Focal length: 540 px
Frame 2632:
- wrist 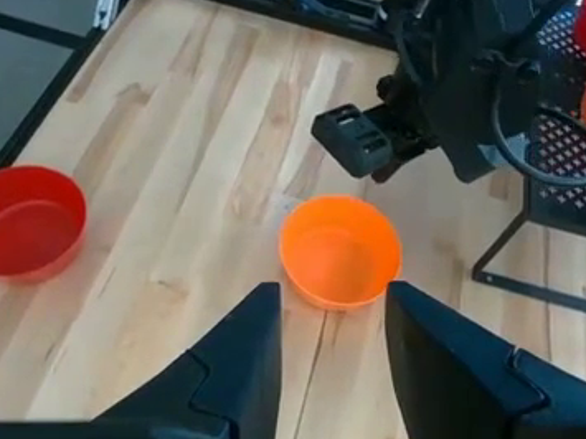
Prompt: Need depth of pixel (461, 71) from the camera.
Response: ~12.3 inches

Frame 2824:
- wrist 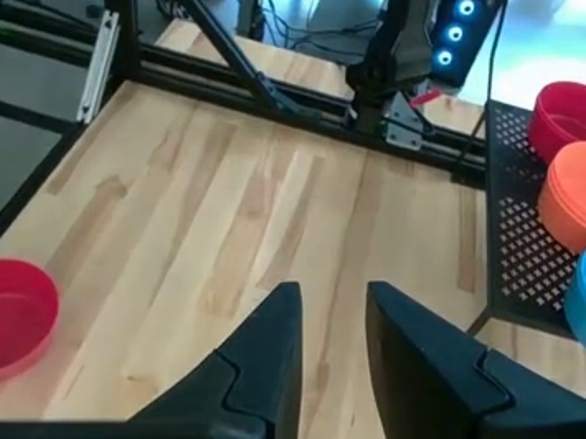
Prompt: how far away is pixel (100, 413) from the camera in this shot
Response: ~19.3 inches

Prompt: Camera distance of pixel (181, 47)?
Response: ~33.6 inches

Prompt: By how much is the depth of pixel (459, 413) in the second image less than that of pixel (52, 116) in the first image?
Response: 21.5 inches

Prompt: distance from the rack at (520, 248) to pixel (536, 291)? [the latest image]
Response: ~1.9 inches

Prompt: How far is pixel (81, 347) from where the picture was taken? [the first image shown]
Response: ~18.9 inches

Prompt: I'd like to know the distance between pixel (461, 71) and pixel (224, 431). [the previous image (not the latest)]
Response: ~11.7 inches

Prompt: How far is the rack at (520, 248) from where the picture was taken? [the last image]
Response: ~20.5 inches

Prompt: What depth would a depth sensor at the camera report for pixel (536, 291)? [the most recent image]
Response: ~19.3 inches

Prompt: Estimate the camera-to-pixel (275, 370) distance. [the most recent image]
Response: ~2.8 inches

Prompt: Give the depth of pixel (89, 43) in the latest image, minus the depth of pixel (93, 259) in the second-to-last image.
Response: 11.5 inches

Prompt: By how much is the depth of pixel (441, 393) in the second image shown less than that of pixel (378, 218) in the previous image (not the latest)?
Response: 18.6 inches

